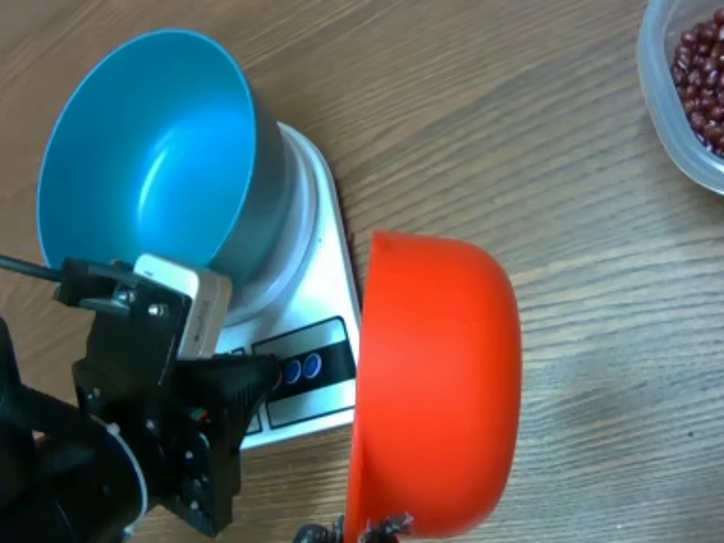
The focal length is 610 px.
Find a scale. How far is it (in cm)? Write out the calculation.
Pixel: (294, 320)
Edge pixels: (282, 440), (299, 135)
Span in pixels = sqrt((299 - 282)^2 + (440 - 135)^2) = 305 px
Actual span ≈ 19.5 cm
Distance = focal length * actual span / span in pixels = 610 * 19.5 / 305 = 39.0 cm
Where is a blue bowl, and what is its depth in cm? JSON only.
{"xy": [164, 168], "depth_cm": 41.4}
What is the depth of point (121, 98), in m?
0.383
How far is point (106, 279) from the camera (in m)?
0.265
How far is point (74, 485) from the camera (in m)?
0.248
